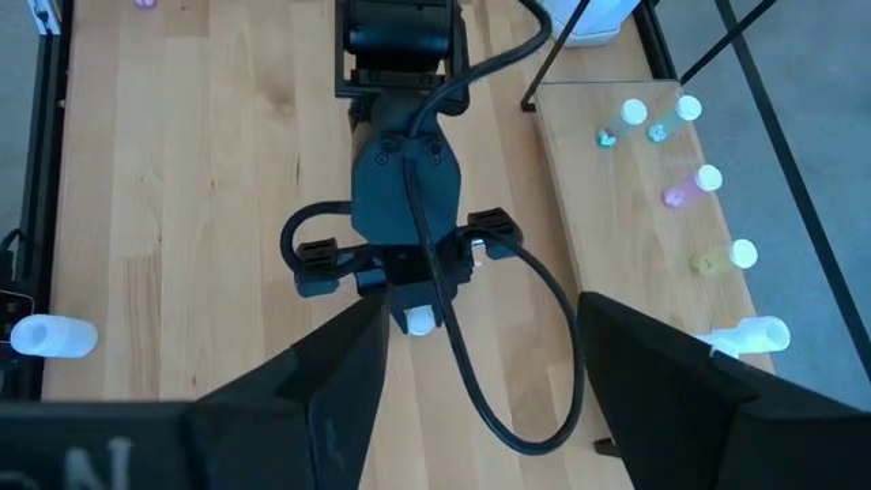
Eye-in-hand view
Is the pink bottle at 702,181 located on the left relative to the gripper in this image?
No.
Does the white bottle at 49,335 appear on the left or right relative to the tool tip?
left
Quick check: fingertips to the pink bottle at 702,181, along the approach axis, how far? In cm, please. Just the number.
34.1
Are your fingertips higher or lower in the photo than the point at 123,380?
Higher.
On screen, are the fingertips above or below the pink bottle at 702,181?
Below.
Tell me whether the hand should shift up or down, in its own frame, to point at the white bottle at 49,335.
down
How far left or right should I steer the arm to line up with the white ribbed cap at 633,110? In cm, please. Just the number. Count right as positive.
+19.4
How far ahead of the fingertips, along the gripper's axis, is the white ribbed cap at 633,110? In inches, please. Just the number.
14.7
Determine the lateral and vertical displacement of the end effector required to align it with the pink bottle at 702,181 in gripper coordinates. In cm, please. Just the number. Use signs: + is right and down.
+26.2, +4.6
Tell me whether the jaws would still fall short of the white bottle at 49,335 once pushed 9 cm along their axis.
Yes.
